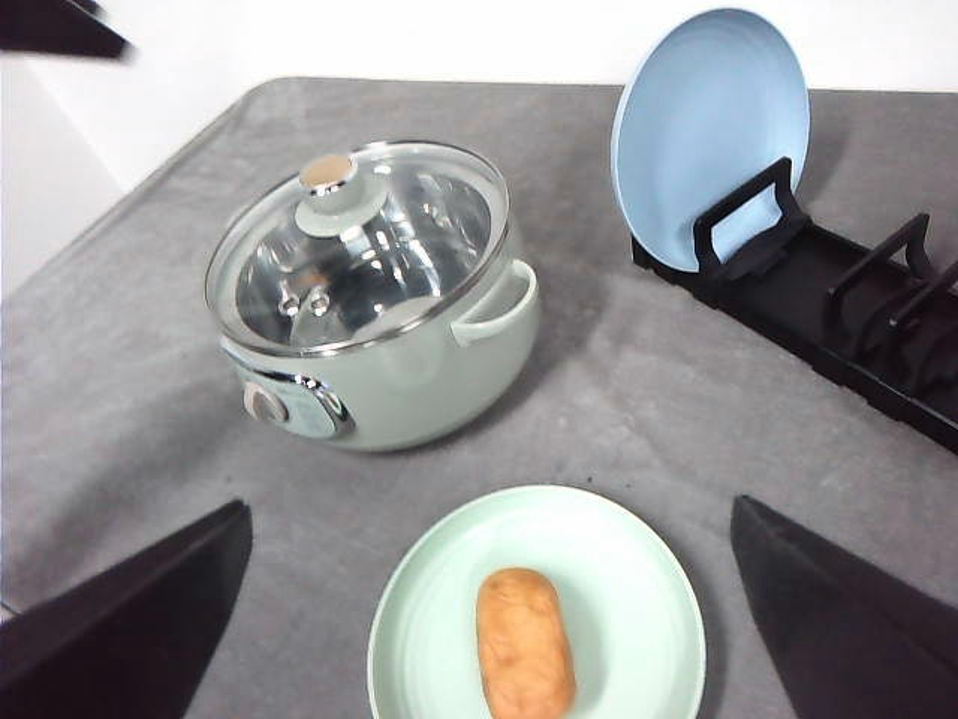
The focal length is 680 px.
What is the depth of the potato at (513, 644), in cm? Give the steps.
Real size ≈ 5.0 cm
Edges: (478, 646), (568, 641)
Size in pixels = √((568 − 478)² + (646 − 641)²) = 90 px
Depth = focal length × real size / size in pixels = 680 × 5.0 / 90 = 37.8 cm
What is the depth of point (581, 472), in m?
0.49
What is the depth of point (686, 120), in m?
0.54
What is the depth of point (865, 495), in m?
0.44
